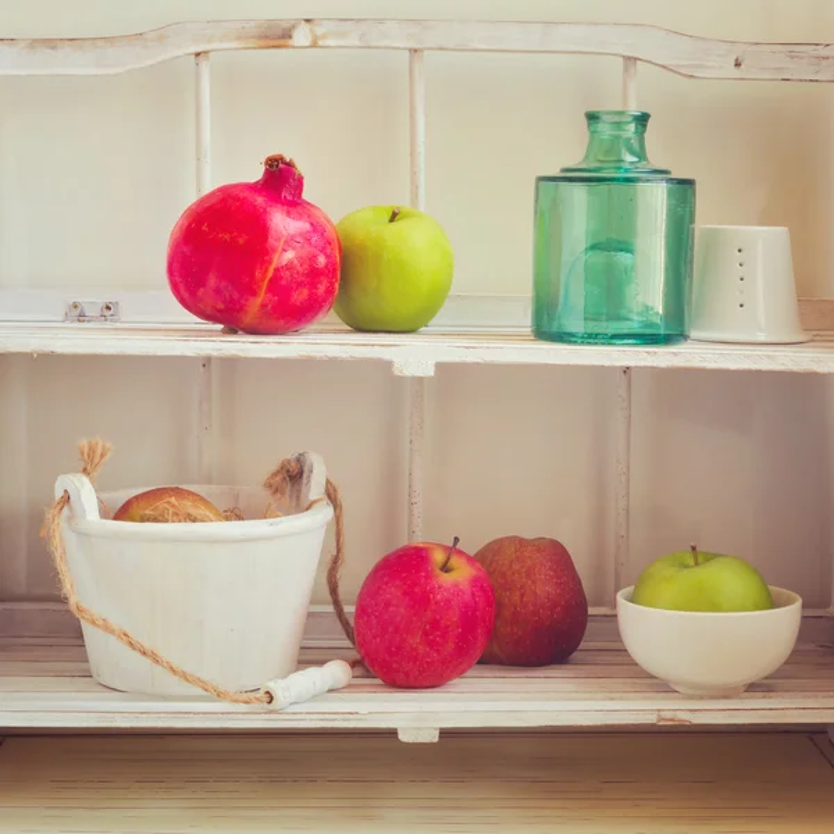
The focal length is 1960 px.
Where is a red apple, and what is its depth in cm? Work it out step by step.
Pixel: (423, 615)
Edges: (382, 680), (463, 552)
Size in the image = sqrt((463 - 382)**2 + (680 - 552)**2) = 151 px
Actual size ~ 8.7 cm
Depth = focal length * actual size / size in the image = 1960 * 8.7 / 151 = 112.9 cm
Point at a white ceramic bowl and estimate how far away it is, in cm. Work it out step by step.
Pixel: (710, 644)
Edges: (624, 644), (795, 642)
Size in the image = sqrt((795 - 624)**2 + (644 - 642)**2) = 171 px
Actual size ~ 9.7 cm
Depth = focal length * actual size / size in the image = 1960 * 9.7 / 171 = 111.2 cm
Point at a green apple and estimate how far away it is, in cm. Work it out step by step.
Pixel: (702, 584)
Edges: (637, 580), (769, 588)
Size in the image = sqrt((769 - 637)**2 + (588 - 580)**2) = 132 px
Actual size ~ 7.6 cm
Depth = focal length * actual size / size in the image = 1960 * 7.6 / 132 = 112.8 cm
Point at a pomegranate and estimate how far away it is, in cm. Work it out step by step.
Pixel: (256, 255)
Edges: (168, 270), (338, 241)
Size in the image = sqrt((338 - 168)**2 + (270 - 241)**2) = 172 px
Actual size ~ 9.7 cm
Depth = focal length * actual size / size in the image = 1960 * 9.7 / 172 = 110.5 cm
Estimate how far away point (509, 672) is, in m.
1.182
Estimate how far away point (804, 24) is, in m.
1.283
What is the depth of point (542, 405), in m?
1.304
